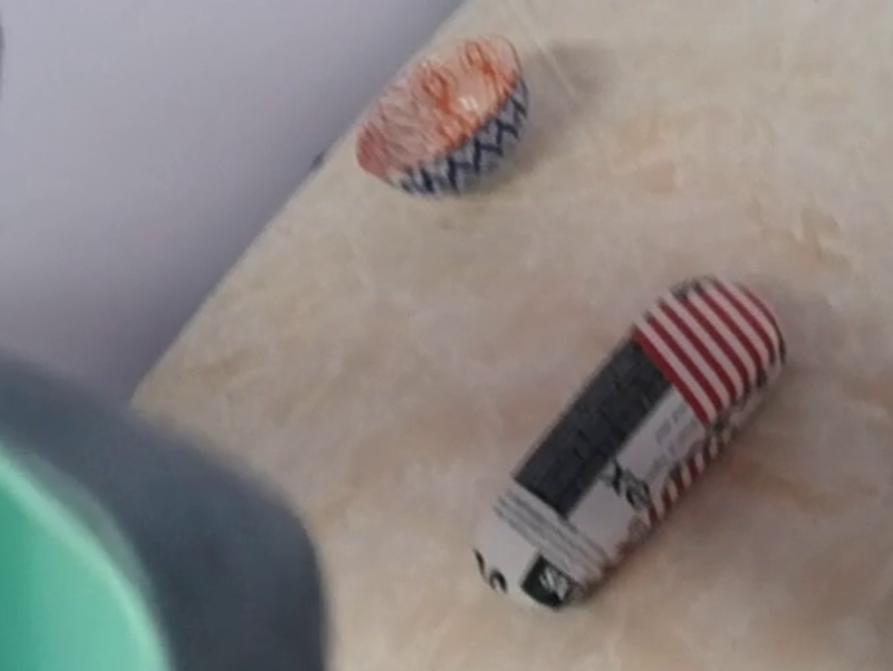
- what length is the striped pouch near column 628, row 445
Roughly is fine.
- Estimated 16 centimeters.
- Given the striped pouch near column 628, row 445 and the small patterned bowl near column 446, row 114, return the one closer to the camera.
- The striped pouch is nearer the lens.
- Determine whether the striped pouch near column 628, row 445 is narrower than 9 centimeters. Reply YES or NO.
- YES
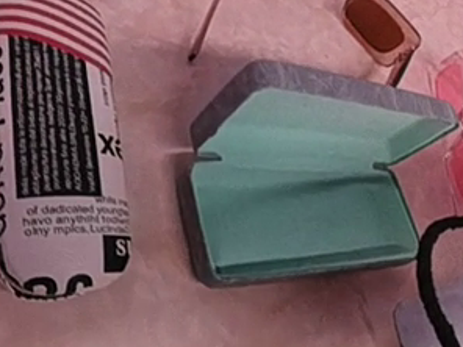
- Given the striped pouch near column 47, row 160 and the open case near column 297, row 199, return the one closer to the camera.
- The striped pouch is nearer the lens.
- Determine whether the open case near column 297, row 199 is narrower than 6 centimeters. Reply YES or NO.
- NO
